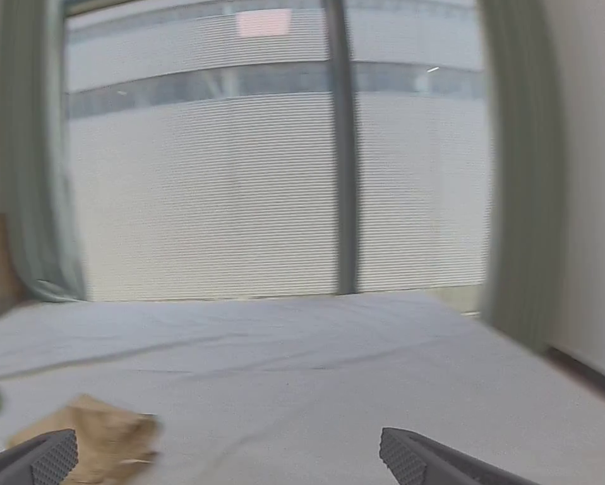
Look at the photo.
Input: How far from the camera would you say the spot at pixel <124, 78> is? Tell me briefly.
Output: The z-distance from the camera to the spot at pixel <124, 78> is 54.3 inches.
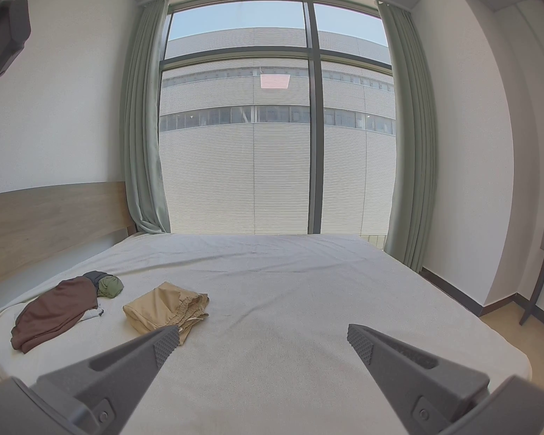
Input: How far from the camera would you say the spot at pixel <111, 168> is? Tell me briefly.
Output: The z-distance from the camera to the spot at pixel <111, 168> is 45.4 inches.
